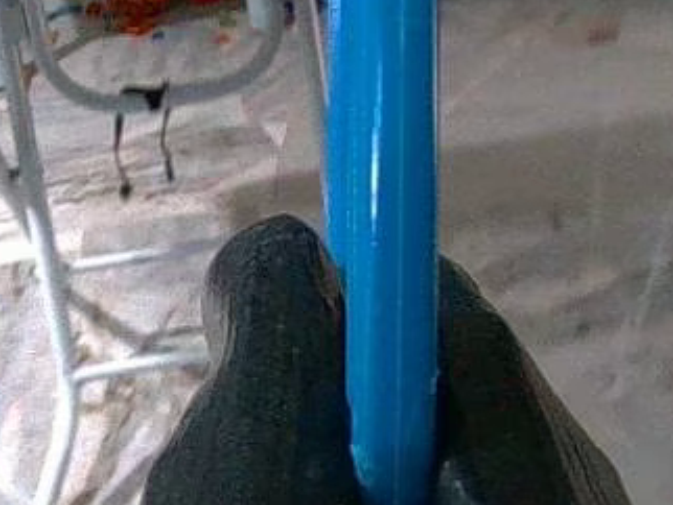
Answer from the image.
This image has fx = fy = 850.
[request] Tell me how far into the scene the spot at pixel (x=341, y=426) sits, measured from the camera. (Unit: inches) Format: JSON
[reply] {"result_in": 2.4}
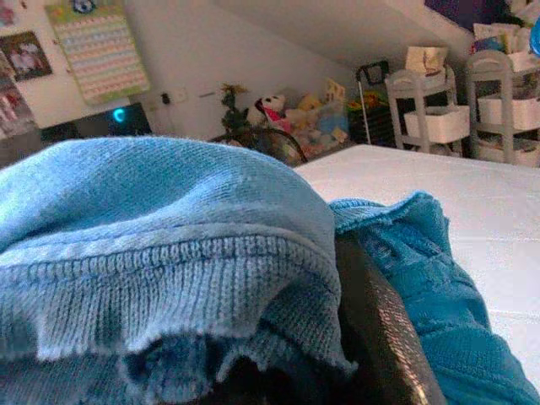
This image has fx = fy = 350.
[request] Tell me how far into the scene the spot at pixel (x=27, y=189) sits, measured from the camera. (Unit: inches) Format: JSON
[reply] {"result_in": 2.7}
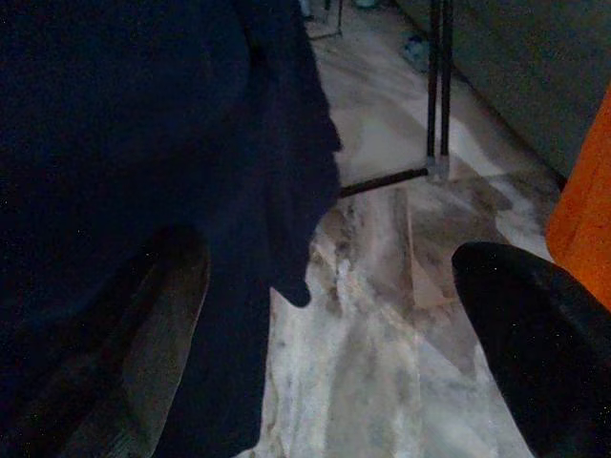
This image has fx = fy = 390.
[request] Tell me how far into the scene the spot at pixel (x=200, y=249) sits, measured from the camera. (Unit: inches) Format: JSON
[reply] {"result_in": 3.7}
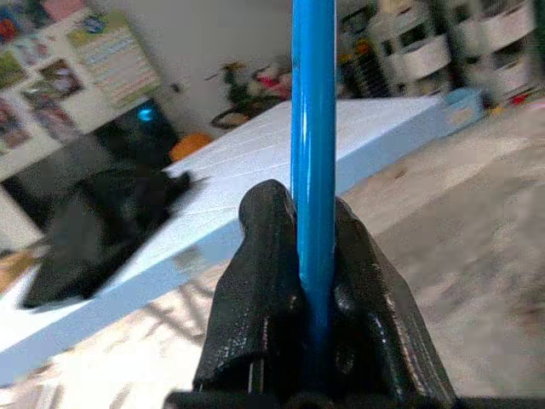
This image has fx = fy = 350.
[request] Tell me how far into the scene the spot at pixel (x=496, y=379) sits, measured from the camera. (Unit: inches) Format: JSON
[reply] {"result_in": 31.9}
